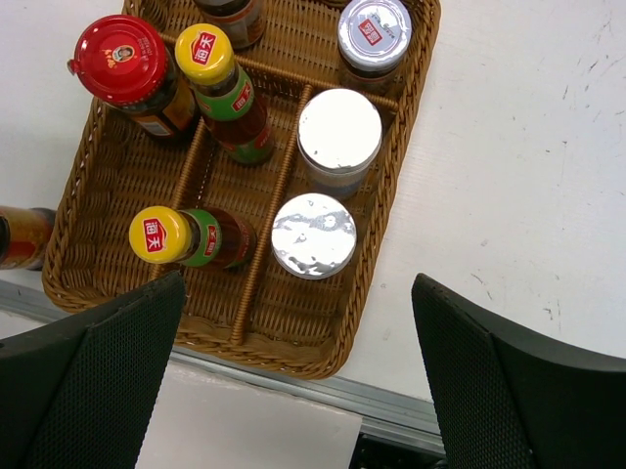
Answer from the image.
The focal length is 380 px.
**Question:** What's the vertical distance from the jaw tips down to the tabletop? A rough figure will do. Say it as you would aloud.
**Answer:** Two hundred sixty-three millimetres.

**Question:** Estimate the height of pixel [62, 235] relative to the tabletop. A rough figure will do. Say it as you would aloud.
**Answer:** Fifty-seven millimetres.

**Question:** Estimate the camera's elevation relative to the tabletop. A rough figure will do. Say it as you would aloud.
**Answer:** Four hundred thirteen millimetres.

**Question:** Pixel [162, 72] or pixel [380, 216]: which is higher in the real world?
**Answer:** Pixel [162, 72].

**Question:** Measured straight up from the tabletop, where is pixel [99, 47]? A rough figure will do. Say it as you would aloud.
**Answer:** One hundred forty-four millimetres.

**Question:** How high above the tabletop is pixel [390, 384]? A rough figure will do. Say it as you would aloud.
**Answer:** Zero millimetres.

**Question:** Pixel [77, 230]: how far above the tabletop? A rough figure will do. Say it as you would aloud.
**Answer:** Forty-five millimetres.

